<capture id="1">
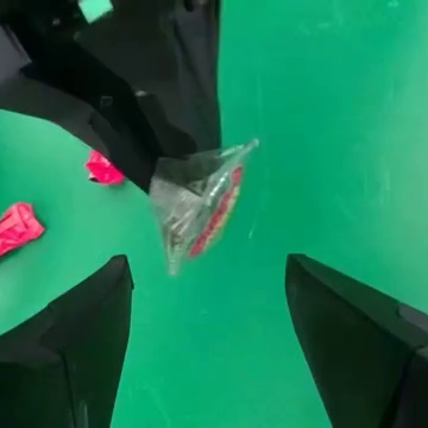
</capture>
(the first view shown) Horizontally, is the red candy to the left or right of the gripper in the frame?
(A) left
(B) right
A
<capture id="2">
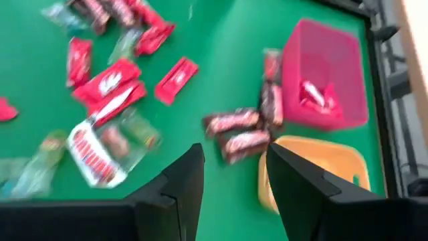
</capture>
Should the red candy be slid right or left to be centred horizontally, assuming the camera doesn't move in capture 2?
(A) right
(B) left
A
